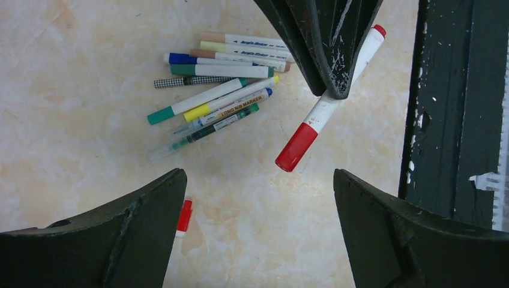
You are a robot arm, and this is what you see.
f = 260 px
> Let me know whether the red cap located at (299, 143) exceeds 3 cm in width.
no
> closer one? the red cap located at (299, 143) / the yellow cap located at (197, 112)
Going with the red cap.
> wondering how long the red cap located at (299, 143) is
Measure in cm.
Probably 3.1 cm.
